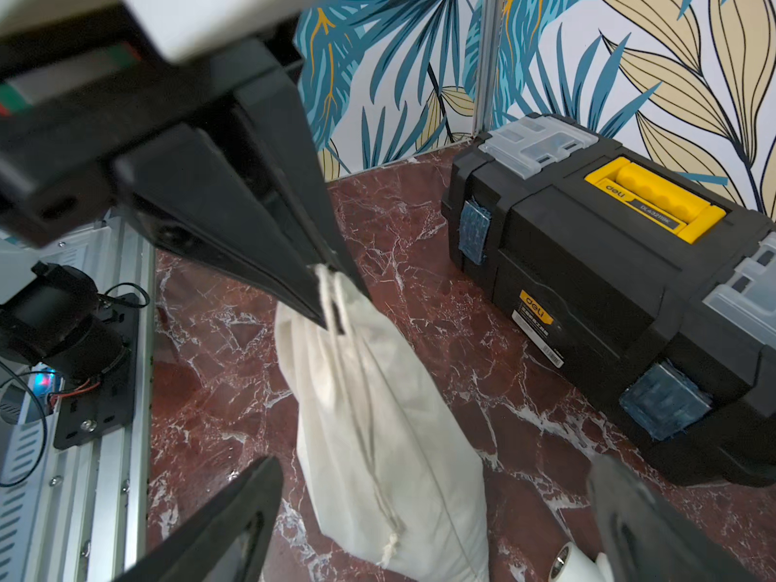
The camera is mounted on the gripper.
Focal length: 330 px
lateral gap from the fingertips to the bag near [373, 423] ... Left 1.1 in
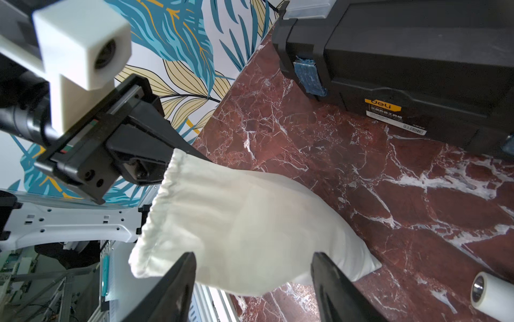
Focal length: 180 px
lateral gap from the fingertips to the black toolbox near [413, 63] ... Right 6.2 in
